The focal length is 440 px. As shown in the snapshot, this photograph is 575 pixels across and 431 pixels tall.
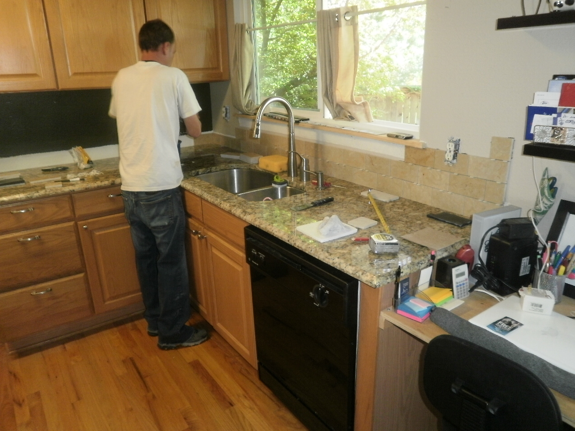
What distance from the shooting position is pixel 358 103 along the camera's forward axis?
7.04 feet

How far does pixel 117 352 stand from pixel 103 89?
5.39 ft

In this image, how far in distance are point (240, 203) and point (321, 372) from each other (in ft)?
2.65

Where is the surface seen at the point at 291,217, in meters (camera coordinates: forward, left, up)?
(1.81, -0.02, -0.01)

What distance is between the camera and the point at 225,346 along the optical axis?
8.03ft

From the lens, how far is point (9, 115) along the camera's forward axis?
259cm

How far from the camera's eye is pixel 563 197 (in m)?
1.45

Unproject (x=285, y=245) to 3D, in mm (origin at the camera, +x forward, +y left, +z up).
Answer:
(1666, 8, -115)

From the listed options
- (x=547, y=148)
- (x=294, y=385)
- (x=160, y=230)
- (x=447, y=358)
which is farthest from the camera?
(x=160, y=230)

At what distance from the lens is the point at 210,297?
2438mm

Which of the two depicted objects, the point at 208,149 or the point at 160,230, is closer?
the point at 160,230

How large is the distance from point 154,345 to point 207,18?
2.04 metres

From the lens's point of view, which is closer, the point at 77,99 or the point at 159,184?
the point at 159,184

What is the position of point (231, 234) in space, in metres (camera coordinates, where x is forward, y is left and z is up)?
(2.03, 0.26, -0.09)

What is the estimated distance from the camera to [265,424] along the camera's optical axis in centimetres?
193

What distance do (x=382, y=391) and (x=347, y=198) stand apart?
88 cm

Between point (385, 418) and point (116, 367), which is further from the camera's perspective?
point (116, 367)

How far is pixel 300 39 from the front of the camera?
2.51m

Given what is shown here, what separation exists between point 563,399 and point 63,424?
197 centimetres

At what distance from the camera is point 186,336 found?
246 centimetres

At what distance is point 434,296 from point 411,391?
17.9 inches

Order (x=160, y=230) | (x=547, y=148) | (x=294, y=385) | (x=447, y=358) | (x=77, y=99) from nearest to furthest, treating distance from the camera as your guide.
(x=447, y=358) → (x=547, y=148) → (x=294, y=385) → (x=160, y=230) → (x=77, y=99)

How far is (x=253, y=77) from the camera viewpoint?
9.50 ft
